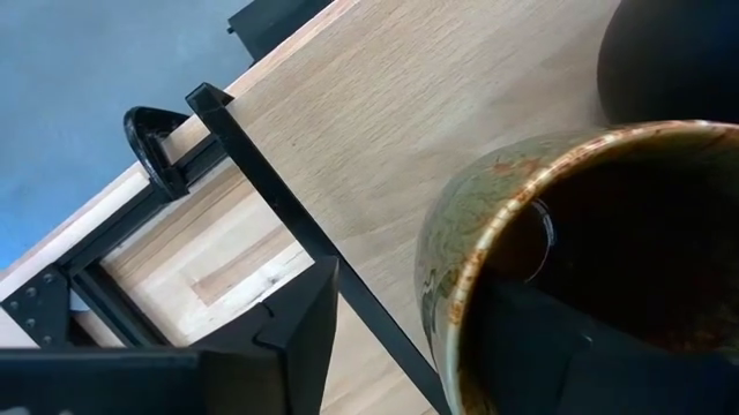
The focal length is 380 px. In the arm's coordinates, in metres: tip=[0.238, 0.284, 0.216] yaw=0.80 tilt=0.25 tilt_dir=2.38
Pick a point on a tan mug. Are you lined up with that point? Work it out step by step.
Tan mug: pixel (681, 148)
Where the gripper would land: (406, 275)
Error right in the picture ≈ 0.059 m
Error up in the picture ≈ 0.036 m
Picture right, in the arm's axes = (cos(yaw), sin(yaw)) = (cos(0.80), sin(0.80)) = (0.697, 0.717)
Picture up, in the arm's axes = (-sin(yaw), cos(yaw)) = (-0.717, 0.697)
Move = error right · picture right + error up · picture up = 0.059 · (0.697, 0.717) + 0.036 · (-0.717, 0.697) = (0.015, 0.067) m
New position = tip + move = (0.238, 0.284) + (0.015, 0.067) = (0.253, 0.351) m
Length of the move = √(0.015² + 0.067²) = 0.069 m
Lined up (within 0.02 m)? 0.069 ≥ 0.02, so no
